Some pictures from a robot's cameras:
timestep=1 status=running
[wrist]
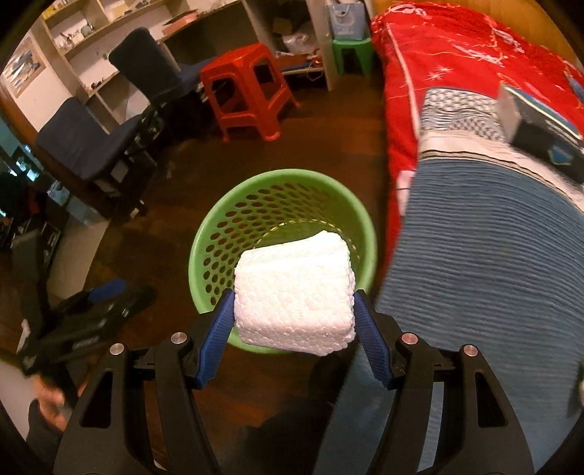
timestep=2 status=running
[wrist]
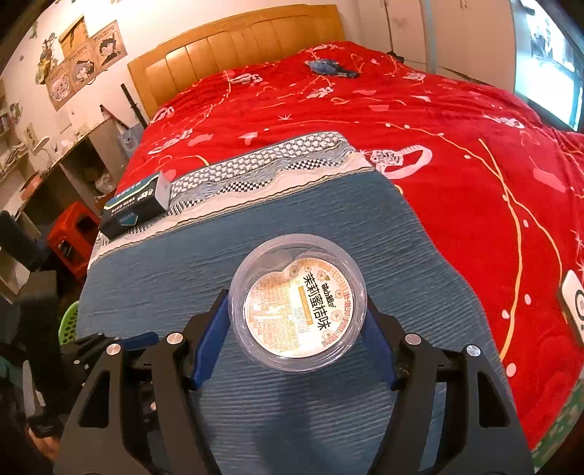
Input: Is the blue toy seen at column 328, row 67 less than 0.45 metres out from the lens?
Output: No.
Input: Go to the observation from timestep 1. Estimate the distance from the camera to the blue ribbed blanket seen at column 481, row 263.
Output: ~0.127 metres.
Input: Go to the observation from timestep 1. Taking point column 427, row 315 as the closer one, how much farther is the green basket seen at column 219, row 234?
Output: ~0.231 metres.
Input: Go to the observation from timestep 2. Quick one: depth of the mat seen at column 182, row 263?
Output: ~0.272 metres.
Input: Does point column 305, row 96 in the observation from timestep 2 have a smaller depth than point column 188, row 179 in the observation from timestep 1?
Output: Yes.
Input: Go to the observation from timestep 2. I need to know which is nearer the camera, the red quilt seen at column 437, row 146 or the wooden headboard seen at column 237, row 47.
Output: The red quilt.
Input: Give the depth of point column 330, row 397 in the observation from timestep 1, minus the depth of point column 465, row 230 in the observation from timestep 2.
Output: 0.255 metres.
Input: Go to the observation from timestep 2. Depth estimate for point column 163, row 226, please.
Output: ~0.347 metres.
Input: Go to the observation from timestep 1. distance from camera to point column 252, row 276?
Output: ~0.114 metres.
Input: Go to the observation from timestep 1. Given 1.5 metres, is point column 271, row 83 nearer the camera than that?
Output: Yes.
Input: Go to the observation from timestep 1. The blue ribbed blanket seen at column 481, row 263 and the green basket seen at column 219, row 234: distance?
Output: ~0.367 metres.
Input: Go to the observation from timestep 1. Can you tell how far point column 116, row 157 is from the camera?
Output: ~0.786 metres.
